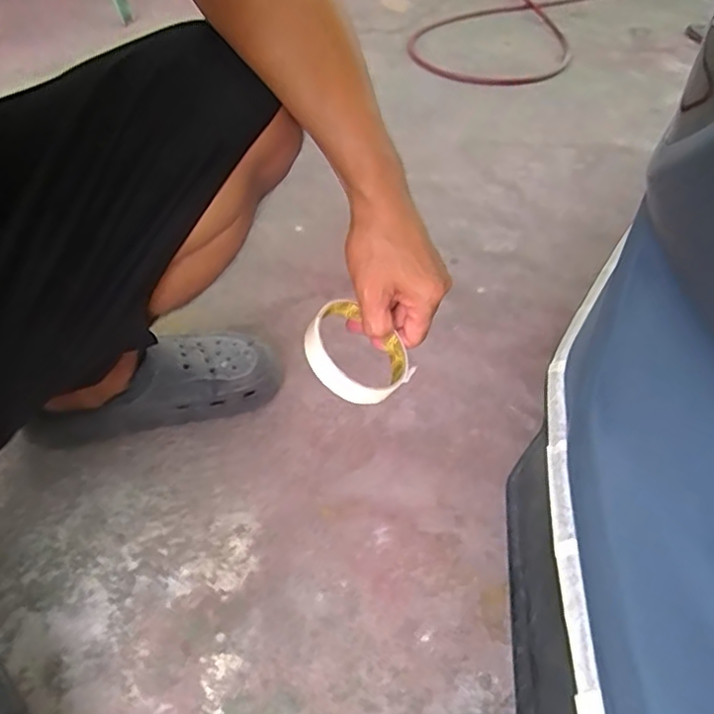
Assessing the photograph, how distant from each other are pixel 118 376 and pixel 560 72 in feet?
4.014

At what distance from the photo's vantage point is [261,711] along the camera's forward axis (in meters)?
0.486

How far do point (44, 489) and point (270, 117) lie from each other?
460 millimetres

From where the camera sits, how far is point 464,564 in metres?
0.577

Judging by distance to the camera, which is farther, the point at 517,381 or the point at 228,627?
the point at 517,381

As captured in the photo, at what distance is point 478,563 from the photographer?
576 mm

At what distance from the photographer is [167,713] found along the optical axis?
484 mm

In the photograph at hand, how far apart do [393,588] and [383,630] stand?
39 mm

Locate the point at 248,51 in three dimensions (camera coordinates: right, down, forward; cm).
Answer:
(-7.1, -20.0, 38.2)

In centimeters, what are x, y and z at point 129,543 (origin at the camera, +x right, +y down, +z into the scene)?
(-22.6, 18.5, 57.7)

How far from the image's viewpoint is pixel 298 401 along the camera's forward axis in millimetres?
709

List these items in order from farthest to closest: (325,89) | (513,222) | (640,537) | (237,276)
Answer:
(513,222), (237,276), (325,89), (640,537)

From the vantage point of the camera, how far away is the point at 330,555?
57.6 cm

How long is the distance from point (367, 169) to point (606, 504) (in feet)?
0.919

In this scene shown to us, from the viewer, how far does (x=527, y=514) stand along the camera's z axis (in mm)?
419

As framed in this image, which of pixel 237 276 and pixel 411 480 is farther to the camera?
pixel 237 276

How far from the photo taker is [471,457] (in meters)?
0.653

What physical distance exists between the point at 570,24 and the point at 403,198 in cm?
148.6

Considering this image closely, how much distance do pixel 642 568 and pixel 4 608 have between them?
0.539 meters

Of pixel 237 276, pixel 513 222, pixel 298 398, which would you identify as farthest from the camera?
pixel 513 222

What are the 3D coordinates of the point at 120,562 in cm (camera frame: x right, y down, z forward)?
(-23.0, 19.9, 56.6)

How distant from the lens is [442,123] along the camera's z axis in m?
1.229

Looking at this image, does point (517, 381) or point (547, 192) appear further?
point (547, 192)
